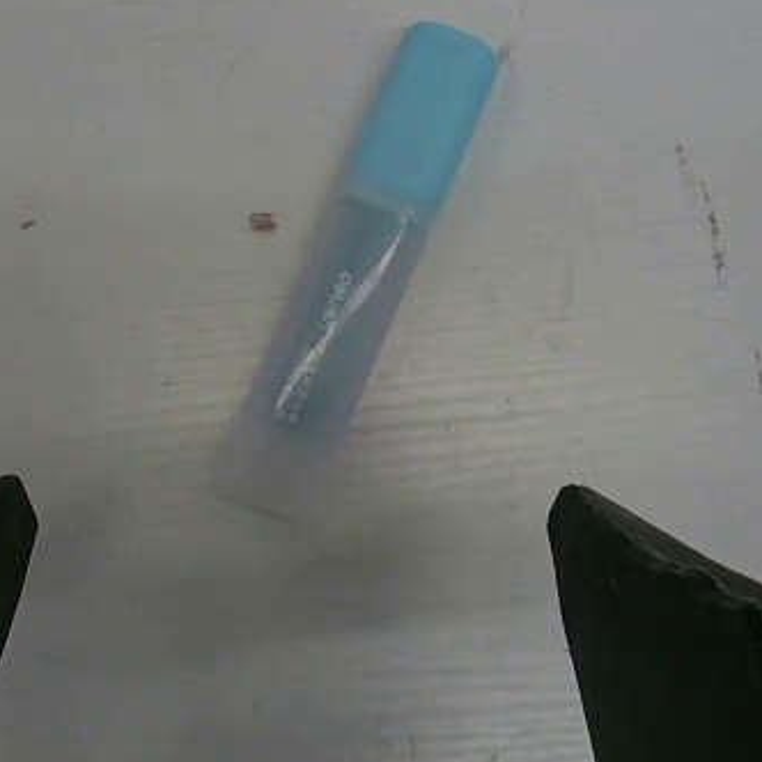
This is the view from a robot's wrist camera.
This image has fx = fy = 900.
Is the light-blue marker at column 414, row 136 less than 140 millimeters from the gripper's fingertips? Yes or no?
Yes.

